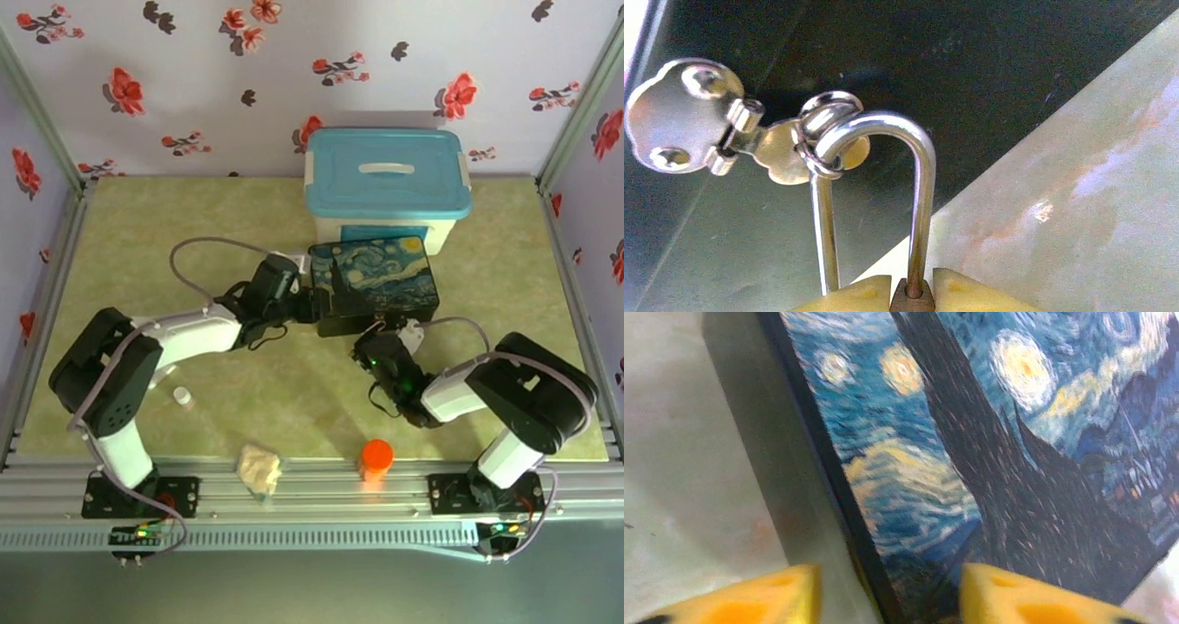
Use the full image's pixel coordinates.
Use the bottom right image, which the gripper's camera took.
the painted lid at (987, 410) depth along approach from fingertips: 0.038 m
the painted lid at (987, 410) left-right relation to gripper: Right
